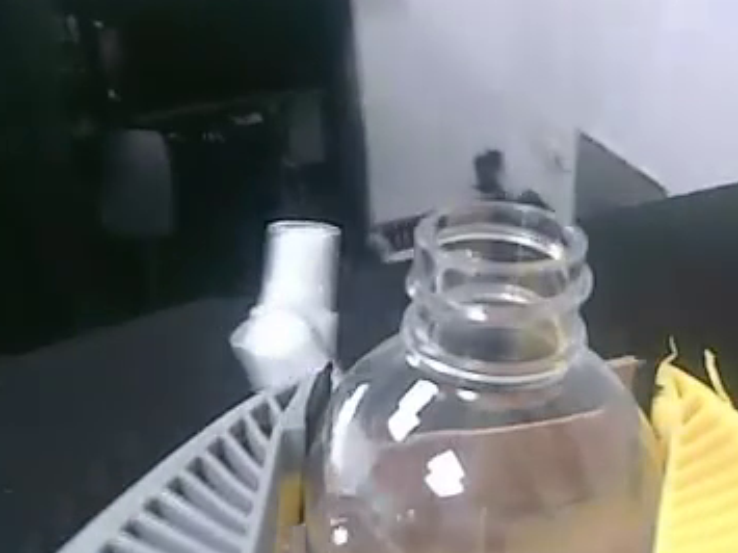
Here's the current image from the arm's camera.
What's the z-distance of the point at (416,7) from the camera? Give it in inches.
about 65.7in
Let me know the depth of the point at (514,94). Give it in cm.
about 164.3cm
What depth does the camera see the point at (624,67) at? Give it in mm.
about 1273mm
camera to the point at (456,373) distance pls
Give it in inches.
about 4.3in
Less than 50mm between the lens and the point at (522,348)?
no
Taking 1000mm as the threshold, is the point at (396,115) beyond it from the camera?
yes
